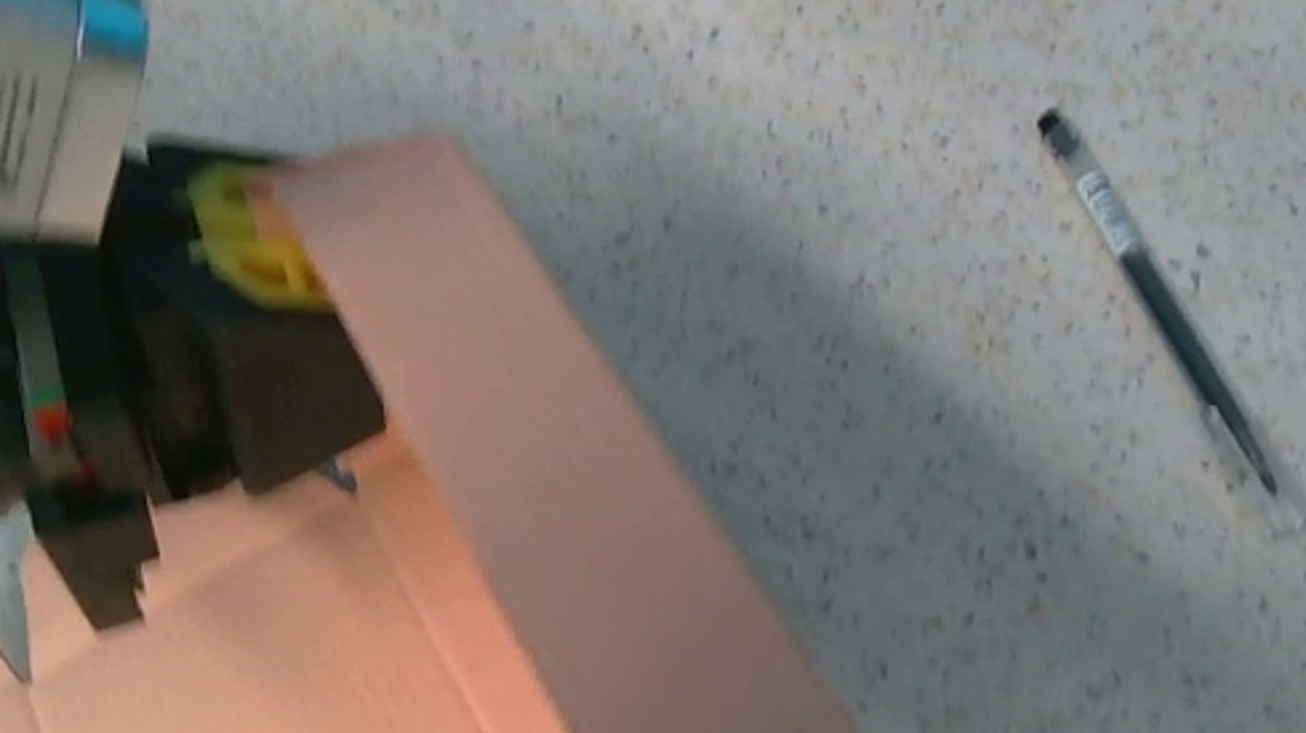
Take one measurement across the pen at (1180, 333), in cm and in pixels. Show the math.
True size ≈ 13.1 cm
Edges: (1048, 113), (1277, 495)
Apparent size = √((1277 − 1048)² + (495 − 113)²) = 445 px
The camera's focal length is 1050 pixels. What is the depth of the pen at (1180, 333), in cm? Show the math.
Distance = focal length × true size ÷ apparent size = 1050 × 13.1 ÷ 445 = 30.9 cm
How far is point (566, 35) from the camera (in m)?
0.363
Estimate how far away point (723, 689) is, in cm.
14.9
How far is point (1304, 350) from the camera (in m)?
0.286
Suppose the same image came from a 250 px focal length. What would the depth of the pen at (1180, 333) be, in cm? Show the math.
Distance = focal length × true size ÷ apparent size = 250 × 13.1 ÷ 445 = 7.4 cm
